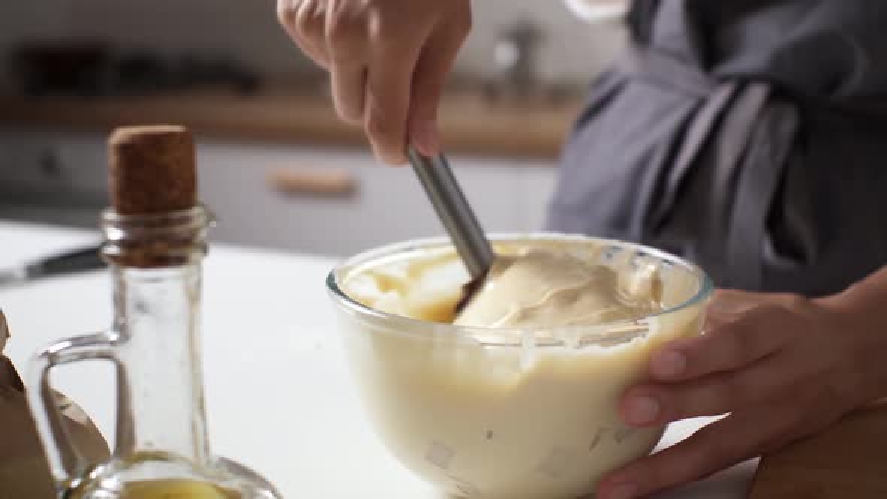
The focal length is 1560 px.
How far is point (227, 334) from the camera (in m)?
0.897
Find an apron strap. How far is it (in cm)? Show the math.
Pixel: (759, 191)
Opposite edges: (737, 286), (781, 101)
Size in the image = sqrt((781 - 737)^2 + (286 - 101)^2) = 190 px
Actual size: about 13.3 cm
Depth = focal length * actual size / size in the image = 1560 * 13.3 / 190 = 109.2 cm
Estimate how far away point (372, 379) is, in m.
0.653
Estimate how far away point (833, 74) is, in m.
1.078
